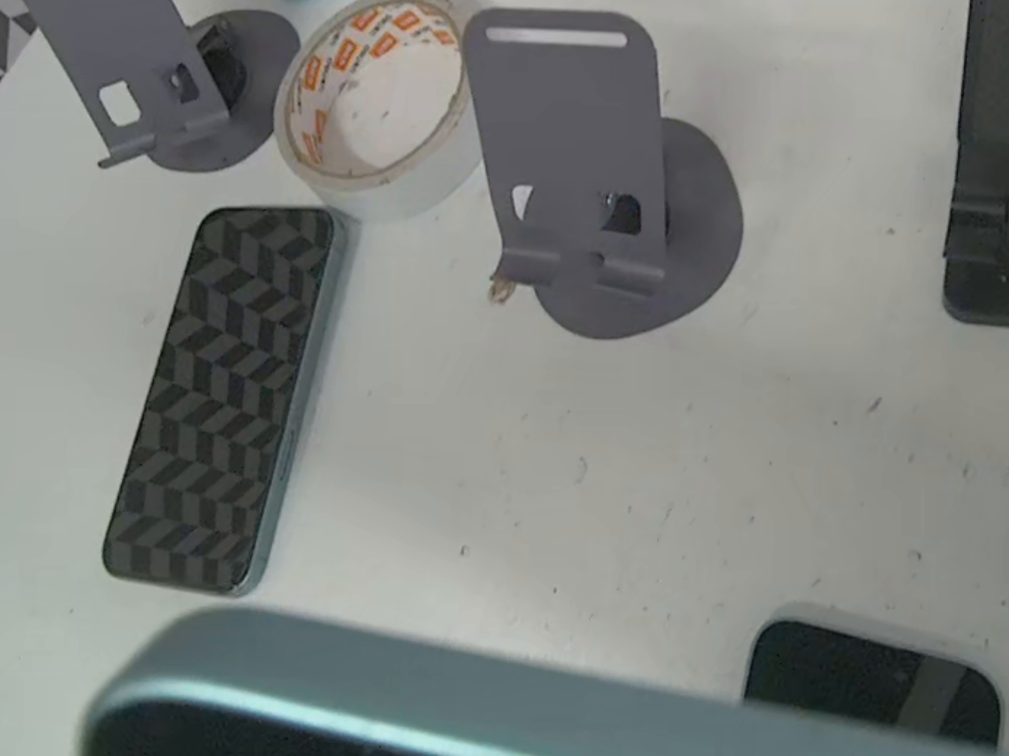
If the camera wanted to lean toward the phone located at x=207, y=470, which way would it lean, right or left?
left

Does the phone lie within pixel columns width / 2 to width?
no

